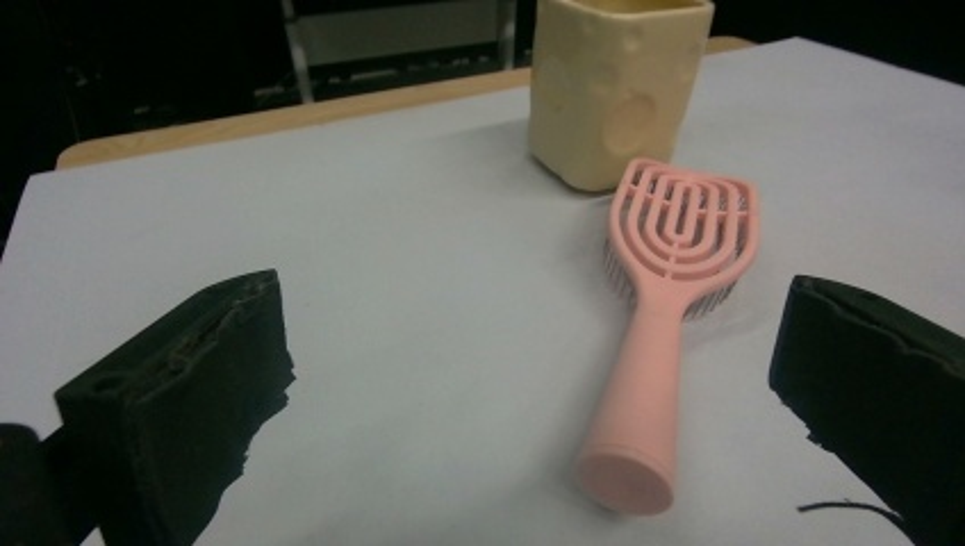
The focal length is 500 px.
If the camera turned toward the handle and badly overshot, from which edge of the view would the handle leave, left or right?
Answer: left
Suppose you list the objects from nearest to farthest relative to the camera. Is the handle listed earlier than the cream-coloured square cup?
Answer: yes
If a robot cleared objects in order of distance from the camera, farthest first, would the cream-coloured square cup be cleared before the handle?
Answer: yes
Facing the lens head-on, would the handle be off to your left or right?
Answer: left
